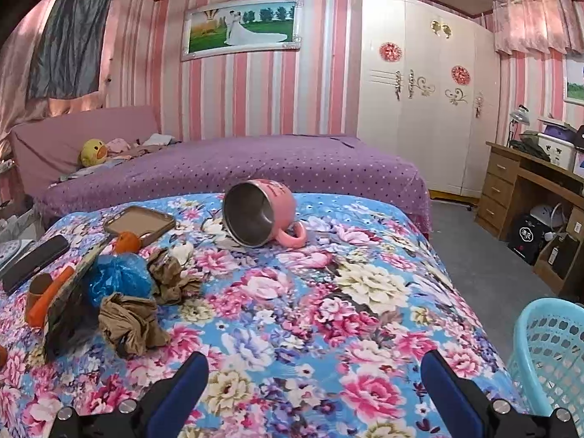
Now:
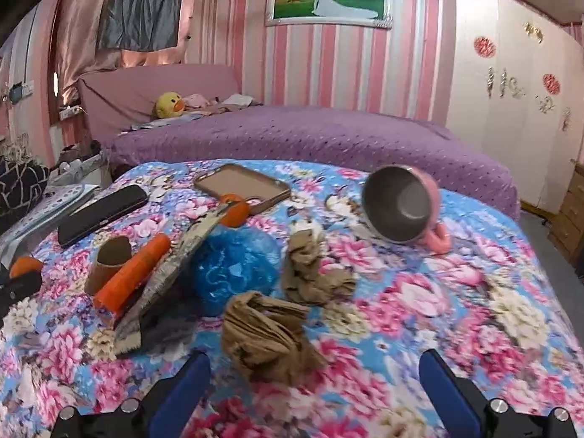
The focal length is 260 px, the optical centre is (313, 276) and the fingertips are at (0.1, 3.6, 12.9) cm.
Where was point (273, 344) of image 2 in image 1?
[123, 323]
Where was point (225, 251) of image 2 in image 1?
[104, 271]
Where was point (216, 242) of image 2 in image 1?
[100, 266]
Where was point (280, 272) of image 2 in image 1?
[151, 284]
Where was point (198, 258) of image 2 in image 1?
[91, 280]
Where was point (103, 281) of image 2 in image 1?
[31, 306]
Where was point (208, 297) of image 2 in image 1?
[94, 303]
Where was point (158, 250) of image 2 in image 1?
[64, 277]
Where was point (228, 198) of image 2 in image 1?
[122, 234]
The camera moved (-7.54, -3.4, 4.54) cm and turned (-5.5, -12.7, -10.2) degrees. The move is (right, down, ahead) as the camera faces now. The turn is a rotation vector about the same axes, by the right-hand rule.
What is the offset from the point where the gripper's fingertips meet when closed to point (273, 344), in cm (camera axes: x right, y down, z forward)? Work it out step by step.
In image 1: (123, 323)
Lens distortion: significant, but it mostly cancels in the depth
Corrected for the turn = (123, 323) rotated by (5.5, 12.7, 10.2) degrees = (198, 268)
Shift in y = 268 − 344 = -76 px
Pixels from centre = 268 − 276 = -8 px
Depth = (focal length × move down − pixels from centre × move ahead) ÷ shift = (260 × (-3.4) − (-8) × 4.54) ÷ (-76) = (-884 − (-36.32)) ÷ (-76) = -847.68 ÷ (-76) = 11.2 cm
Right of the camera = (x − centre x) × depth ÷ focal length = (273 − 313) × 11.2 ÷ 260 = -1.7 cm
Down from the camera = (y − centre y) × depth ÷ focal length = (344 − 276) × 11.2 ÷ 260 = 2.9 cm
From the fingertips = (right, down, depth) − fingertips = (-1.7, 2.9, 11.2) − (0.1, 3.6, 12.9) = (-1.8, -0.7, -1.7) cm
Between the fingers? maybe
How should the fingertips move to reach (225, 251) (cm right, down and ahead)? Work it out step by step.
In image 1: (104, 271)
Lens distortion: too large to triangulate
Depth by eye ≈ 15.2 cm
Right of the camera ≈ -5.4 cm
Down from the camera ≈ -1.5 cm
From the fingertips = (right, down, depth) − fingertips = (-5.4, -1.5, 15.2) − (0.1, 3.6, 12.9) = (-5.5, -5.1, 2.3) cm
Between the fingers? no
